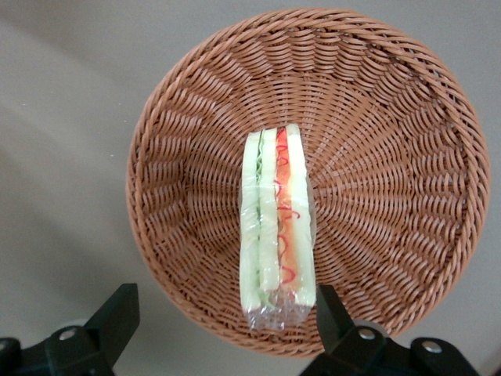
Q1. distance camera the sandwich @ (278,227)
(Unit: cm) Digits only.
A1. 20.9

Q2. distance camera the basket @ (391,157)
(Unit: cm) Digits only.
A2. 27.6

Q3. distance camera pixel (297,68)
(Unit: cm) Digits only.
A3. 26.6

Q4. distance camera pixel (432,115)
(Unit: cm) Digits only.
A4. 23.9

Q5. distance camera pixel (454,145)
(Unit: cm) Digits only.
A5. 23.5

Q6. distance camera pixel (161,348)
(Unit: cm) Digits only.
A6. 35.2

